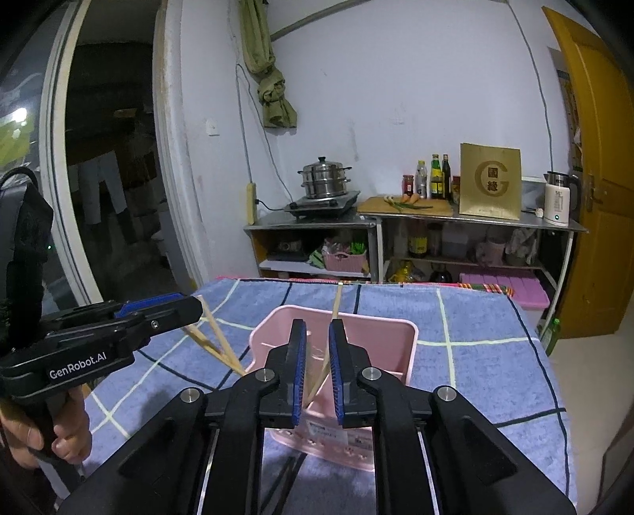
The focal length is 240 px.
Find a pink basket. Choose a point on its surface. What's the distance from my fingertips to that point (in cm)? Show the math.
Where the fingertips would meet: at (317, 333), depth ≈ 12.9 cm
Pink basket: at (340, 262), depth ≈ 122.8 cm
Ahead = object depth - fingertip depth = 122.8 - 12.9 = 109.9 cm
Right of the fingertips ≈ 12.3 cm
Down from the fingertips ≈ -5.8 cm
Distance = √(ahead² + right² + down²) = √(109.9² + 12.3² + (-5.8)²) = 110.7 cm
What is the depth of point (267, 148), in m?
1.45
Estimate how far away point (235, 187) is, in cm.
124.5
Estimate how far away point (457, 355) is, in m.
0.31
